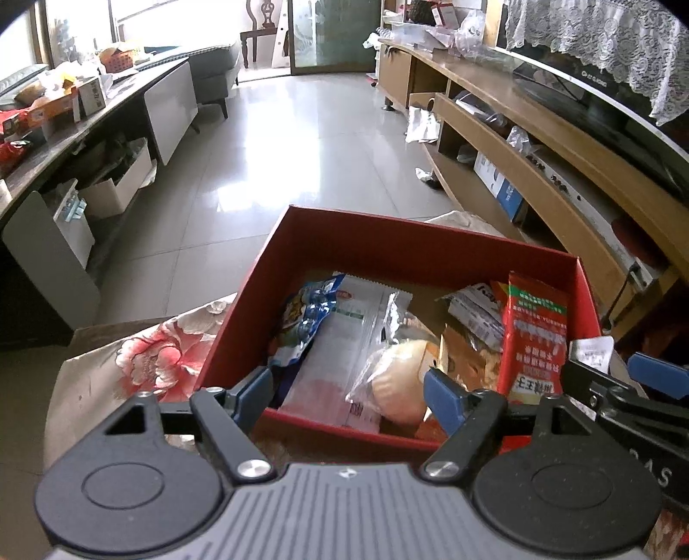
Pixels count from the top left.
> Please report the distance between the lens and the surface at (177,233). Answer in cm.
Looks like 76.6 cm.
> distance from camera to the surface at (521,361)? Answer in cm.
About 19.2 cm from the camera.
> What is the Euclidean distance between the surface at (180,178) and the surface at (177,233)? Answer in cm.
Straight line: 33.1 cm.
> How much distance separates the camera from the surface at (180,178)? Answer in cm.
Depth: 95.4 cm.
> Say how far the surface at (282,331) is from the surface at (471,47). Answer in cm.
About 101.3 cm apart.
